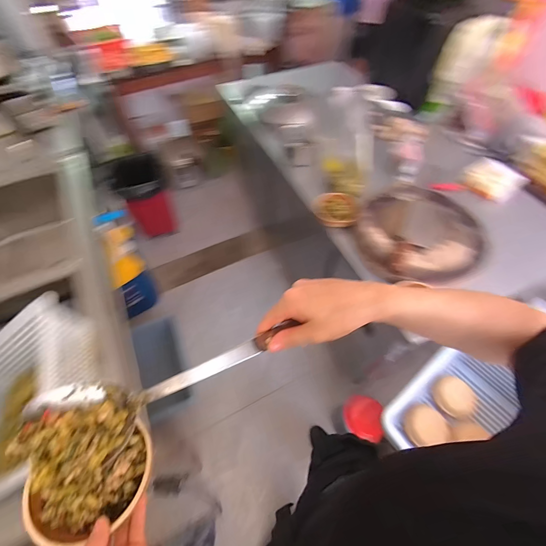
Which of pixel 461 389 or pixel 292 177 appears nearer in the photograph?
pixel 461 389

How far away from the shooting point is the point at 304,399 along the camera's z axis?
1440mm

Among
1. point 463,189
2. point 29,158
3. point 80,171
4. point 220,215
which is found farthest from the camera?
point 220,215

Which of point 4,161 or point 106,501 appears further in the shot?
point 4,161

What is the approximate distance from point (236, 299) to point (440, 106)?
1.36 metres

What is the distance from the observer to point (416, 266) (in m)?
0.71

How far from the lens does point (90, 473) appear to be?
275 mm

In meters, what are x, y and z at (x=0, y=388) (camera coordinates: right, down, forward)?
(-0.680, 0.289, 0.698)

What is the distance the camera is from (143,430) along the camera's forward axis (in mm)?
331

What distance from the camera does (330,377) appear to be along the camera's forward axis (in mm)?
1402

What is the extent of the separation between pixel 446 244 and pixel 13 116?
5.405 ft

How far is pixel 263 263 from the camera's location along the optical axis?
158.8 centimetres

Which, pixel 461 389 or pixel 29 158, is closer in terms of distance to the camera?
pixel 461 389

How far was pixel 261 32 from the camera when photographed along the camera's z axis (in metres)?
1.74

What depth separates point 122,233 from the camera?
4.627ft

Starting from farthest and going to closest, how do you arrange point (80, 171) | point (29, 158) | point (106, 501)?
point (29, 158)
point (80, 171)
point (106, 501)

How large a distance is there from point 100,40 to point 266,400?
2.29 m

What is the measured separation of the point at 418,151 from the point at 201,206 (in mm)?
1226

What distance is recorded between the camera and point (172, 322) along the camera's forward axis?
5.236 feet

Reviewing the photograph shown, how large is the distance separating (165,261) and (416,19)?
1659mm

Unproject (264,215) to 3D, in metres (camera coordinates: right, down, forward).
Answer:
(-0.047, -0.329, 1.588)

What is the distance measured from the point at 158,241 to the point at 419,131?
145.9cm

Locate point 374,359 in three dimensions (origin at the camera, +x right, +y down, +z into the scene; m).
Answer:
(0.418, 0.354, 1.147)
